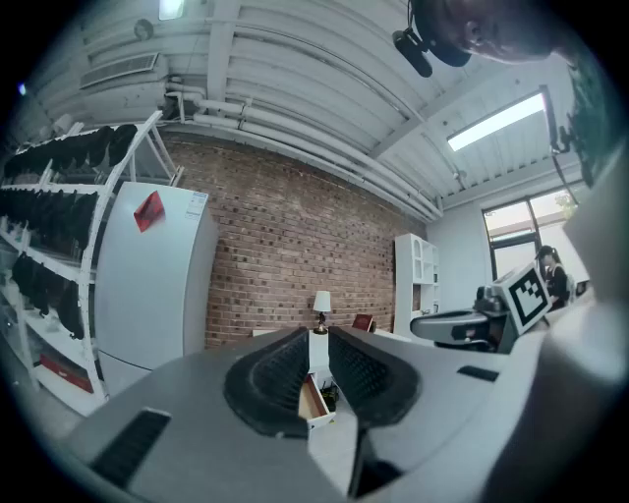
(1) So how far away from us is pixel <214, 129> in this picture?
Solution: 115.9 centimetres.
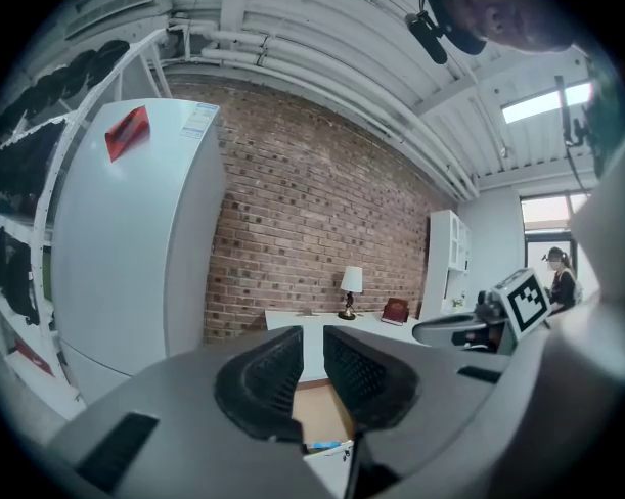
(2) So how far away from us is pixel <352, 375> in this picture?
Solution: 7.0 centimetres.
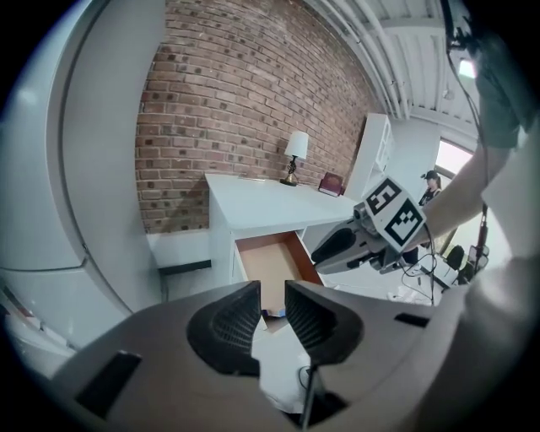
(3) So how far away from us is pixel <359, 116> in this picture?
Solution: 119.8 centimetres.
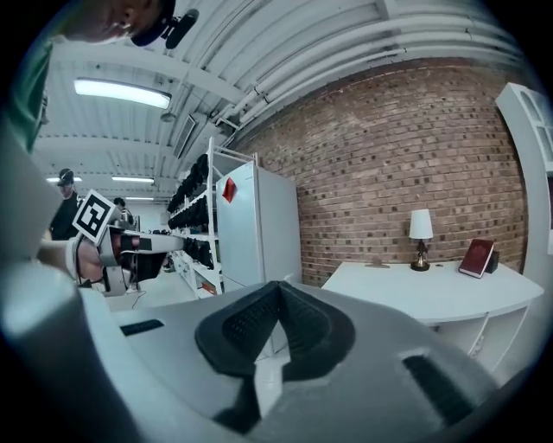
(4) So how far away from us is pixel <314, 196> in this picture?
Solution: 117.6 centimetres.
